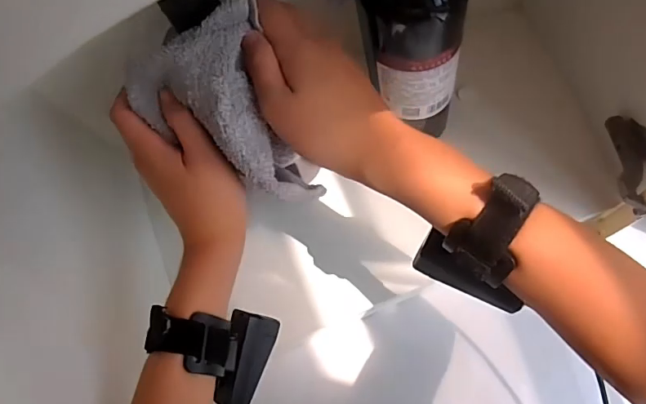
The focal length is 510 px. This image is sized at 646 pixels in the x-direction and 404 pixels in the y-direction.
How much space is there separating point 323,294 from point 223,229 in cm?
26.3

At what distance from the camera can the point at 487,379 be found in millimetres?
482

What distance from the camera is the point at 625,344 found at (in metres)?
0.188

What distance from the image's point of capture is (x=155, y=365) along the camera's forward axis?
27.1 centimetres

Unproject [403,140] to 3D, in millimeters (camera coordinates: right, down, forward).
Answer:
(39, -31, 249)

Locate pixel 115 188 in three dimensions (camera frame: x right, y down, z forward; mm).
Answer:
(-181, -19, 418)

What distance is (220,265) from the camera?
0.992ft

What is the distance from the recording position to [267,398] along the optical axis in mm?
520

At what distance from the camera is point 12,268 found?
1.136 feet

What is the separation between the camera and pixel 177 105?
0.934ft

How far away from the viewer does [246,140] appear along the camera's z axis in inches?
10.70

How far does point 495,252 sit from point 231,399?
19.9cm

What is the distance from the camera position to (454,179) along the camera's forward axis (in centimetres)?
23.5

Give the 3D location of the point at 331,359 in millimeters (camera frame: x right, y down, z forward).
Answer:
(9, 167, 520)
